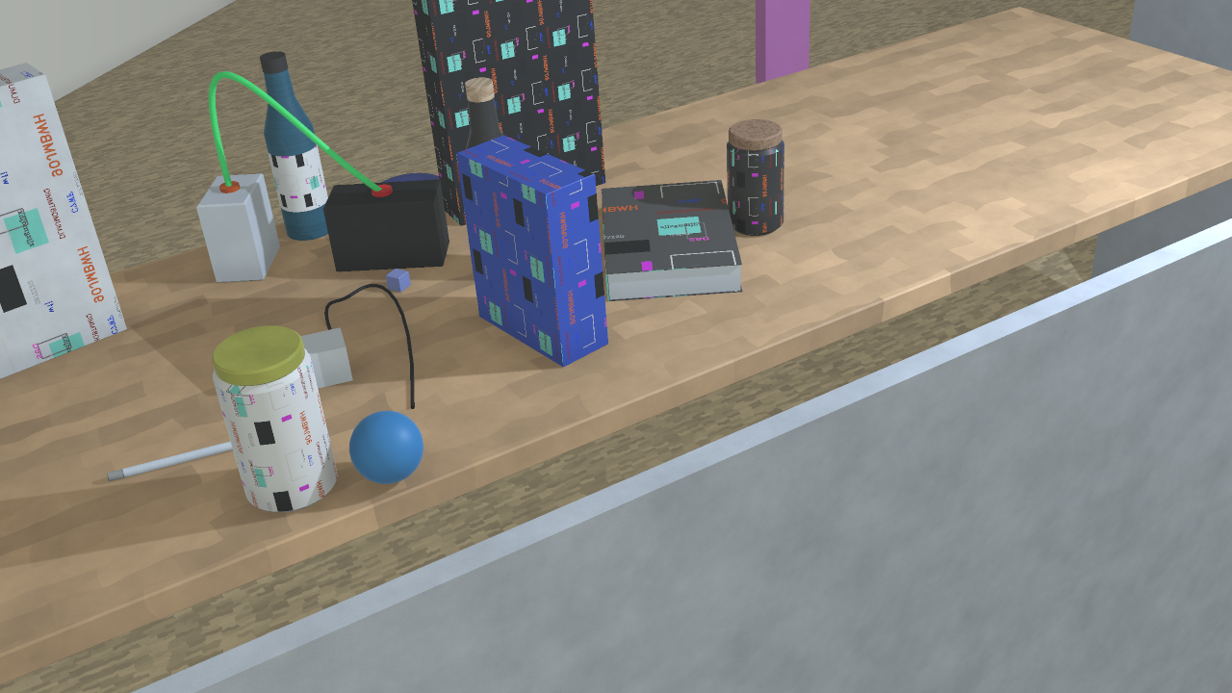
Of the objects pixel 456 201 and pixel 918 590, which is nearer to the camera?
pixel 918 590

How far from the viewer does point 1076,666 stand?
1215 millimetres

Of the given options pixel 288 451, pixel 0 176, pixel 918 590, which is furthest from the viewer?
pixel 0 176

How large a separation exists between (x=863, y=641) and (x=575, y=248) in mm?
476

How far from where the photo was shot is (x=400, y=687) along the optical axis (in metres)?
0.75

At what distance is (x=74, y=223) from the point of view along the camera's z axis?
4.377 ft

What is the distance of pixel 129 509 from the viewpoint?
1.14 meters

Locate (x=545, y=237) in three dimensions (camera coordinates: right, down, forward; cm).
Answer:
(-6.9, -10.6, 122.0)

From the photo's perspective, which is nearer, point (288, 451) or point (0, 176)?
point (288, 451)

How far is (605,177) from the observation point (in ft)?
5.52

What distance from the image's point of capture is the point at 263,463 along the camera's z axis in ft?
3.56

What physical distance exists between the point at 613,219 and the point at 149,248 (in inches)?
78.52

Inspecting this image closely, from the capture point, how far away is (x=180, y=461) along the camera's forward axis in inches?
46.92

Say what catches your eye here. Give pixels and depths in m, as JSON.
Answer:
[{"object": "cube", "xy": [397, 280], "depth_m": 1.443}, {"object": "jar", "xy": [756, 176], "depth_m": 1.465}]

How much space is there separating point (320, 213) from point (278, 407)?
1.851 ft

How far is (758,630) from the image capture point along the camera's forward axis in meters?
0.92

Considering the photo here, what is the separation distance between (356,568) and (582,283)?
99.0 cm

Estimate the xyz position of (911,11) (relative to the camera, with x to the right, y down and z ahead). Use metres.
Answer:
(1.010, -1.149, 4.284)
